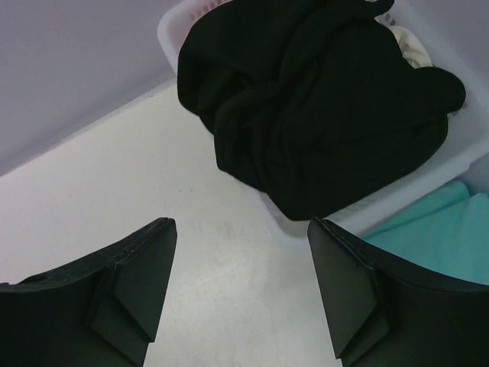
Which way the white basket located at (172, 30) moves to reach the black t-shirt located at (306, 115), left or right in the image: right.
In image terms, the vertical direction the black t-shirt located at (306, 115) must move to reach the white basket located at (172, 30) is up.
